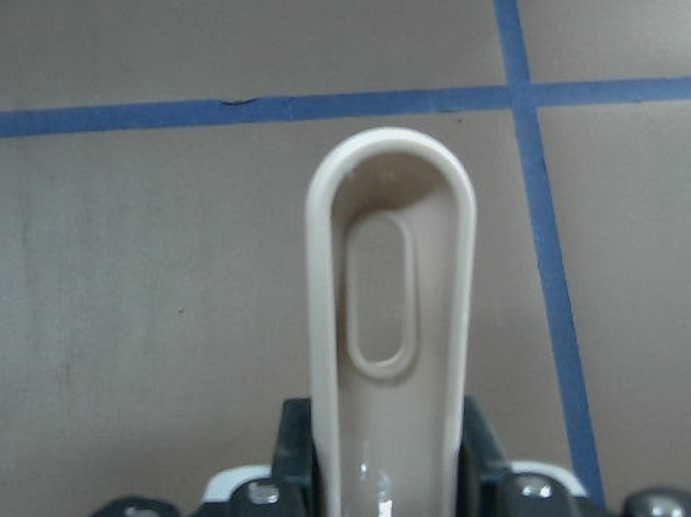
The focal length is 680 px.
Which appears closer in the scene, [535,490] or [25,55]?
[535,490]

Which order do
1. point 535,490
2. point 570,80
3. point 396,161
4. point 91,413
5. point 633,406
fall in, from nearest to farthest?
1. point 535,490
2. point 396,161
3. point 91,413
4. point 633,406
5. point 570,80

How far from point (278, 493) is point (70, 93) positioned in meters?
0.19

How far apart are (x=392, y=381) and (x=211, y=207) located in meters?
0.12

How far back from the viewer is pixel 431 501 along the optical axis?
0.484 feet

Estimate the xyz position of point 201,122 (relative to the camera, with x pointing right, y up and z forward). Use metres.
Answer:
(-0.053, 0.051, 0.251)

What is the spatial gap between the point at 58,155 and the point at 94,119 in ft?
0.06

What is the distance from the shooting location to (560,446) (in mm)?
239

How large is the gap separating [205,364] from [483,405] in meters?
0.10

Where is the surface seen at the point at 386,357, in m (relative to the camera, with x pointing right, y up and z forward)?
(0.014, -0.034, 0.232)

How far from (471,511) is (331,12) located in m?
0.20

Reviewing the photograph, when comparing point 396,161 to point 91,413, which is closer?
point 396,161

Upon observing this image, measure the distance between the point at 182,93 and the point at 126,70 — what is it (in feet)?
0.07

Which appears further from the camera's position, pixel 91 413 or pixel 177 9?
pixel 177 9

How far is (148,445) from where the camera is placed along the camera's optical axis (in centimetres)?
22.4

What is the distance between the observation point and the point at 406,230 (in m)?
0.15

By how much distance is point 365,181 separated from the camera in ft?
0.45

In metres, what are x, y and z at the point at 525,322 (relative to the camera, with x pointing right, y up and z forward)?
(0.066, -0.024, 0.248)

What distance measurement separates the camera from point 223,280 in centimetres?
23.9

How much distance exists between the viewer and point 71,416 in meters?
0.22

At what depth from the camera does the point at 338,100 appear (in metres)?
0.26

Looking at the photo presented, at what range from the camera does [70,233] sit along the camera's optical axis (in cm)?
23.6

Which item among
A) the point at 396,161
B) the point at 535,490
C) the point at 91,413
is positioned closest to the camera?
the point at 535,490
